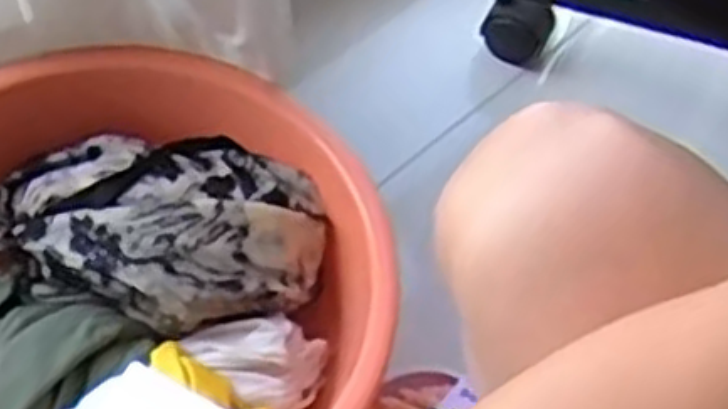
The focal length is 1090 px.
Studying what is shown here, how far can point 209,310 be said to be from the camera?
73.0 cm

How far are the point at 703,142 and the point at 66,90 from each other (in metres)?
0.557

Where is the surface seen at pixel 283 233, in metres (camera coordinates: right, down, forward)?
(-0.055, 0.020, 0.743)

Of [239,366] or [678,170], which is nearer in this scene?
[678,170]

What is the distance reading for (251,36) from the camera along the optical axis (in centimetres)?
73.3

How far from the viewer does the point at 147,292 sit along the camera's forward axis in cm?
70.6

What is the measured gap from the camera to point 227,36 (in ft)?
2.422

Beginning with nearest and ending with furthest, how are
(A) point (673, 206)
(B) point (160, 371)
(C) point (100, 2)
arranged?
(A) point (673, 206)
(B) point (160, 371)
(C) point (100, 2)

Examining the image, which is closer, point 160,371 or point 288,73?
point 160,371

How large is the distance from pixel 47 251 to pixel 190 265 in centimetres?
9.5

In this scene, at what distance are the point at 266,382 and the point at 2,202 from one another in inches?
8.95

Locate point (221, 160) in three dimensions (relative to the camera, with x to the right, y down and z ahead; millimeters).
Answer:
(-102, -31, 776)

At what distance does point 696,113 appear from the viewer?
3.129 ft

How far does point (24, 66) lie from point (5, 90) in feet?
0.071

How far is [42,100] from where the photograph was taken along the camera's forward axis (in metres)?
0.790

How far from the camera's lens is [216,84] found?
78.5 centimetres

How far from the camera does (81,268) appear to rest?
2.326 ft

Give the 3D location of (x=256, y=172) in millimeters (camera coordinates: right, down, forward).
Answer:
(-77, -23, 773)

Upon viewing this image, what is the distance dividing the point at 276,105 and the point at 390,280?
0.177 metres

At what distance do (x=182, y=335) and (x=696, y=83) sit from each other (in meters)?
0.477

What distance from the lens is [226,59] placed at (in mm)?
770

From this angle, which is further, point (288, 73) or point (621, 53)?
point (621, 53)

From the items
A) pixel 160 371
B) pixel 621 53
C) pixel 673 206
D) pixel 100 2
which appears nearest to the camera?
pixel 673 206
